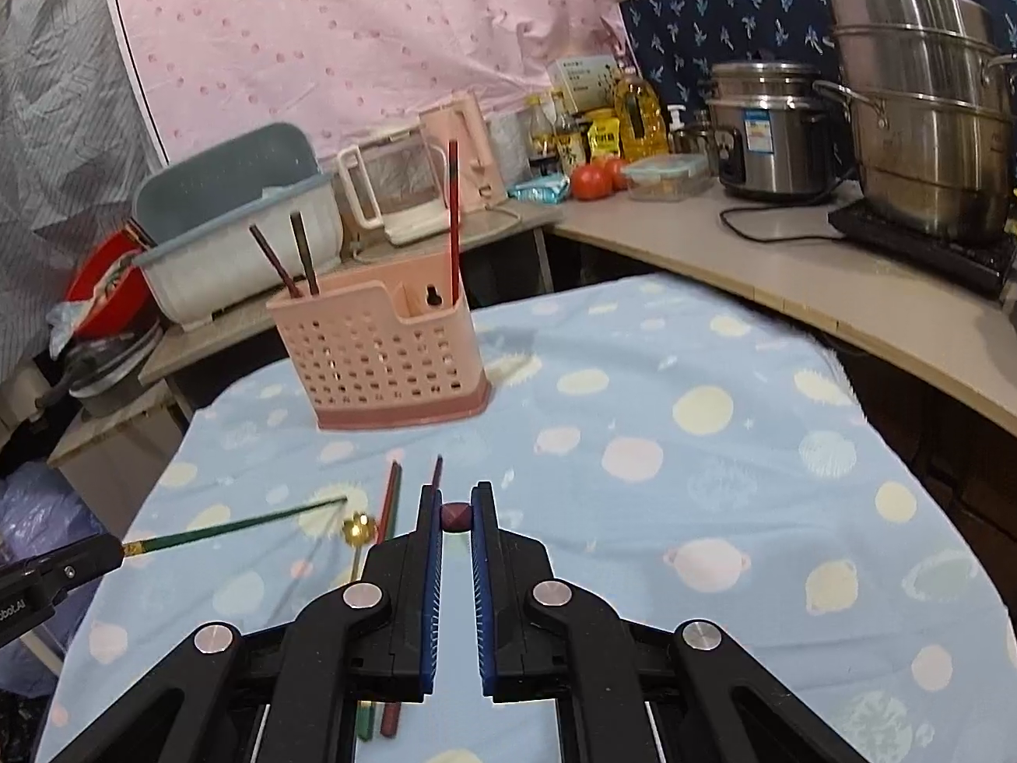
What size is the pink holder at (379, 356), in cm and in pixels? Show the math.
Physical span ≈ 16.2 cm
Edges: (357, 268), (400, 425)
Apparent span = √((400 - 357)² + (425 - 268)²) = 163 px
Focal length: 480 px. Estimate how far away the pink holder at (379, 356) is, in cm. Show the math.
Depth = focal length × physical span / apparent span = 480 × 16.2 / 163 = 47.7 cm
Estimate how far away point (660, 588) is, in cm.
24.4
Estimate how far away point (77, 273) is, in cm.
89.8
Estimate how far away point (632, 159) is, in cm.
96.8
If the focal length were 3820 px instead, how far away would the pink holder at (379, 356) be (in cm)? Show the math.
Depth = focal length × physical span / apparent span = 3820 × 16.2 / 163 = 379.7 cm
